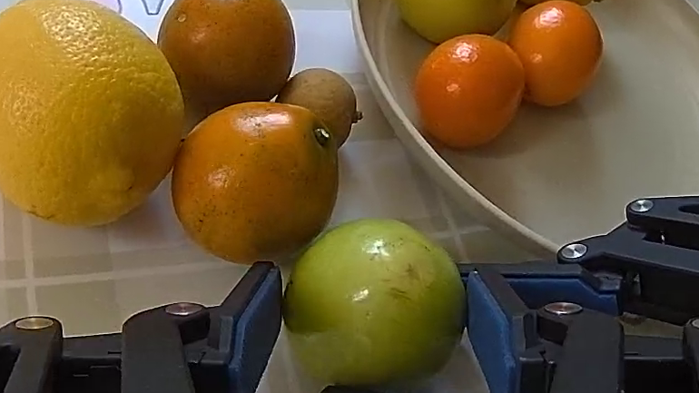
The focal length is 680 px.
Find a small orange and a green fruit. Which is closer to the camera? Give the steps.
Small orange: pixel (472, 76), depth ≈ 21.3 cm
Green fruit: pixel (376, 298), depth ≈ 13.9 cm
Depths: 13.9 < 21.3
Closer: green fruit
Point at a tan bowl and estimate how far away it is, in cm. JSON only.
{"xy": [668, 117], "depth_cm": 28.1}
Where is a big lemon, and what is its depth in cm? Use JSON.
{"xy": [68, 97], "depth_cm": 14.3}
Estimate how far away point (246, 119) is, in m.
0.166
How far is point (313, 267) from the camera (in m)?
0.148
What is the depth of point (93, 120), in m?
0.145
